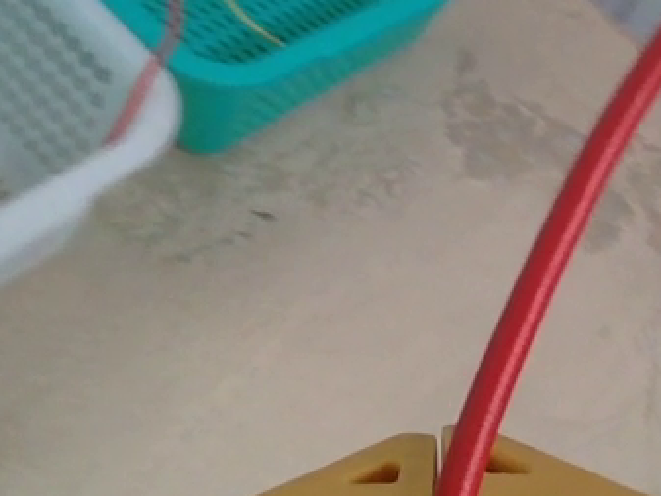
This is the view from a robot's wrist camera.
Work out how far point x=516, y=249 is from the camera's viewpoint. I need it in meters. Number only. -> 0.447
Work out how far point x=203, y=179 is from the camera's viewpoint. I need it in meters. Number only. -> 0.424
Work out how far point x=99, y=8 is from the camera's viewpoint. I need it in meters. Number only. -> 0.326
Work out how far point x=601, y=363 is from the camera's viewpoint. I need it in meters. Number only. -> 0.417
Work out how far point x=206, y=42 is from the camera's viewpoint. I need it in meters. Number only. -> 0.472
